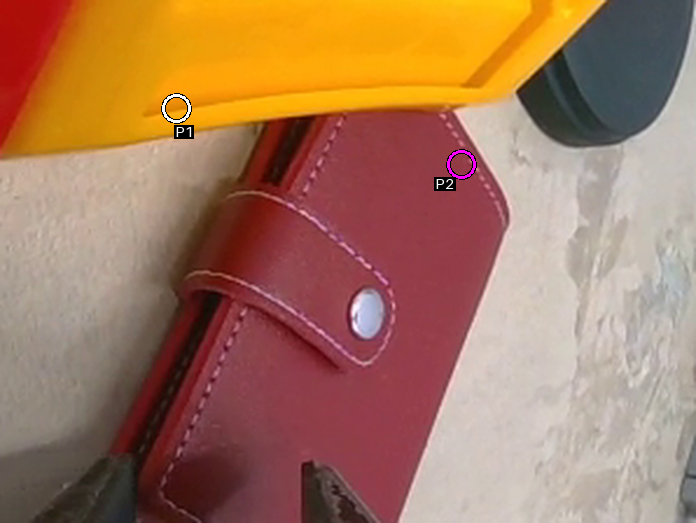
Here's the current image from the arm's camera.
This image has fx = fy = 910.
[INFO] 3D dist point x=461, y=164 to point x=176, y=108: 4 in
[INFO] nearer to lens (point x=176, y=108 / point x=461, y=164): point x=176, y=108
